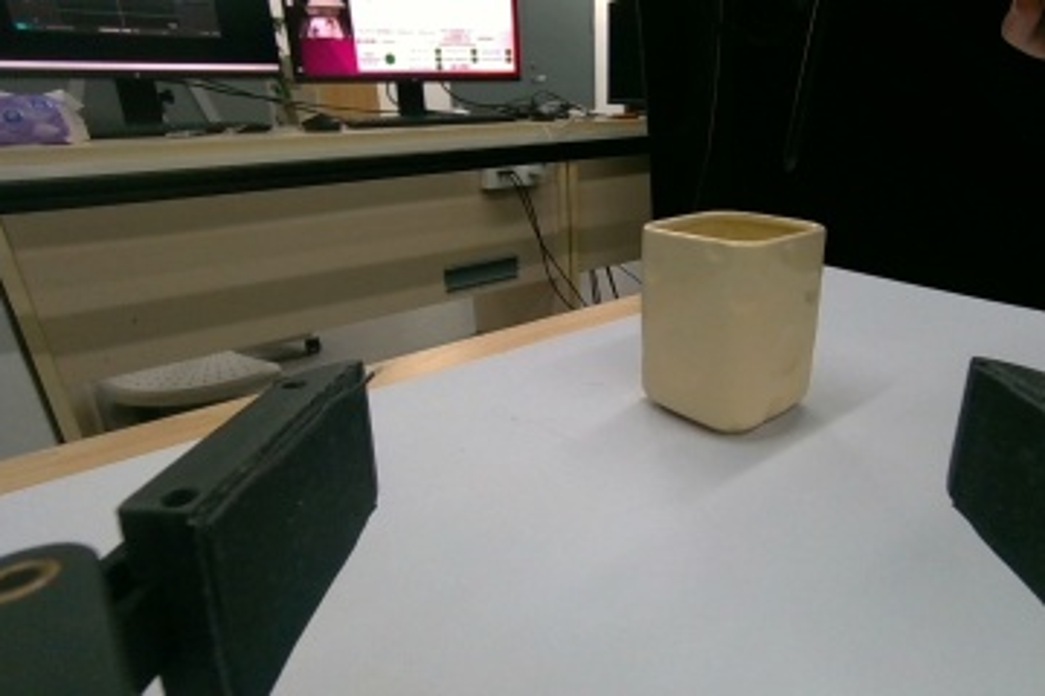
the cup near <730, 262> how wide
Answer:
0.097 m
